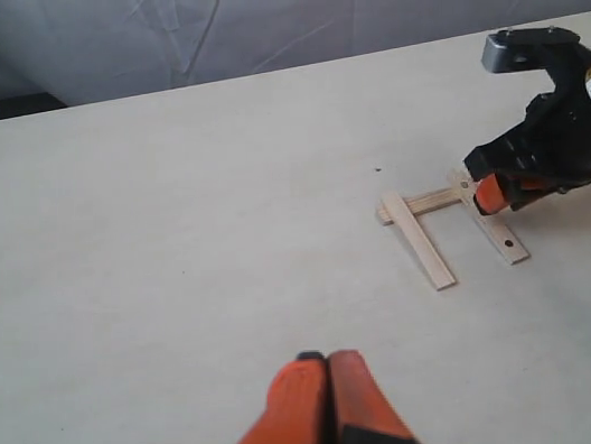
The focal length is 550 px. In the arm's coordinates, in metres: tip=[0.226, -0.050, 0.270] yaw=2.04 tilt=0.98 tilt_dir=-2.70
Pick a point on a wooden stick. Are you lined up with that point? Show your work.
Wooden stick: pixel (394, 204)
Going straight down, the gripper lands: below the picture
Error right in the picture ~ 0.081 m
Error up in the picture ~ 0.302 m
Picture right, in the arm's axes = (cos(yaw), sin(yaw)) = (cos(2.04), sin(2.04)) = (-0.452, 0.892)
Picture up, in the arm's axes = (-sin(yaw), cos(yaw)) = (-0.892, -0.452)
Move = error right * picture right + error up * picture up = 0.081 * (-0.452, 0.892) + 0.302 * (-0.892, -0.452) = (-0.306, -0.064) m
Goal = tip + move = (0.226, -0.050) + (-0.306, -0.064) = (-0.080, -0.114) m
Distance to move = sqrt((-0.306)**2 + (-0.064)**2) = 0.313 m
Lined up (within 0.02 m)? 0.313 >= 0.02, so no
